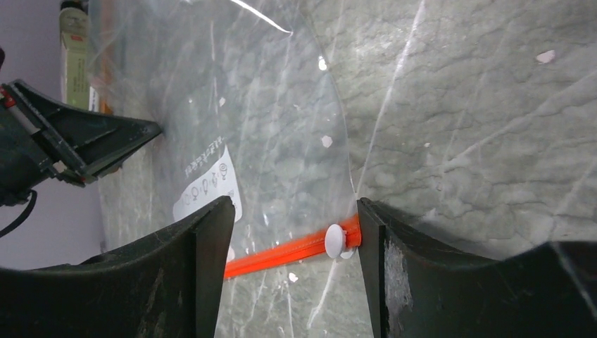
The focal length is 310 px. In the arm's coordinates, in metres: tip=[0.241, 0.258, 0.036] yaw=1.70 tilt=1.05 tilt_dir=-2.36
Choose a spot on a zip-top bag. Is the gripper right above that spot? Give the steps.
Zip-top bag: pixel (267, 105)
Going straight down, the gripper lands at: (332, 197)
Gap right in the image ~ -0.055 m
Gap up in the image ~ 0.053 m
Image right, in the arm's axes = (cos(yaw), sin(yaw)) = (cos(1.70), sin(1.70)) = (-0.129, 0.992)
Image up, in the arm's axes = (-sin(yaw), cos(yaw)) = (-0.992, -0.129)
Move = gap right * image right + gap up * image up = -0.055 * (-0.129, 0.992) + 0.053 * (-0.992, -0.129) = (-0.045, -0.061) m
Target = tip + move = (0.241, 0.258) + (-0.045, -0.061) = (0.196, 0.197) m
Length of the move = sqrt((-0.045)**2 + (-0.061)**2) = 0.076 m
Lined up (within 0.02 m)? 0.076 >= 0.02, so no
